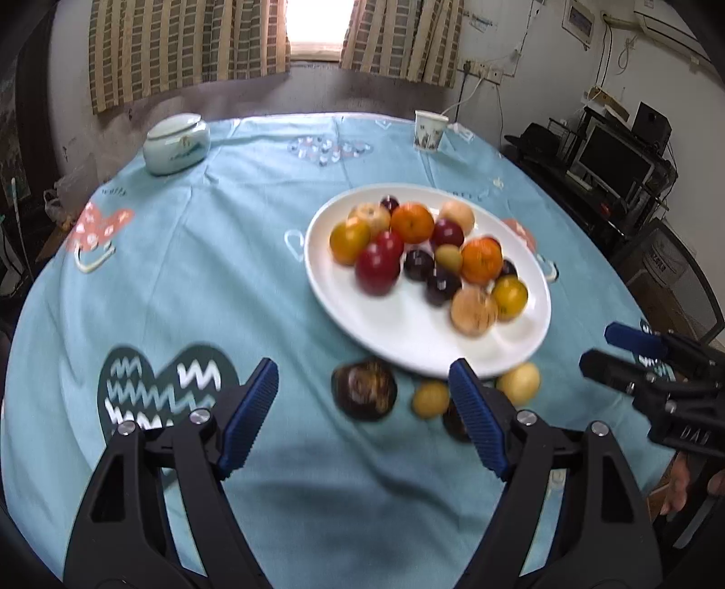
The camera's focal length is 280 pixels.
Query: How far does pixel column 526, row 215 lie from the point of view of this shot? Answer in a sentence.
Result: Pixel column 526, row 215 appears at a camera distance of 40.2 centimetres.
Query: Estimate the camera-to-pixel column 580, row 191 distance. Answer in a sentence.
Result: The distance between the lens and pixel column 580, row 191 is 82.2 centimetres.
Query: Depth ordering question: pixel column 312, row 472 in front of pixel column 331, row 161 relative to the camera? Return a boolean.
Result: true
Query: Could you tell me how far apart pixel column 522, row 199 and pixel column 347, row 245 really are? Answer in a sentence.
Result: The distance of pixel column 522, row 199 from pixel column 347, row 245 is about 38.2 centimetres.
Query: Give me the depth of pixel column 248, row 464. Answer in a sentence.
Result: The camera sees pixel column 248, row 464 at a depth of 14.7 centimetres.
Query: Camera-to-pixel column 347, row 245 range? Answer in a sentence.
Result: Along the camera's viewing axis, pixel column 347, row 245 is 24.6 centimetres out.
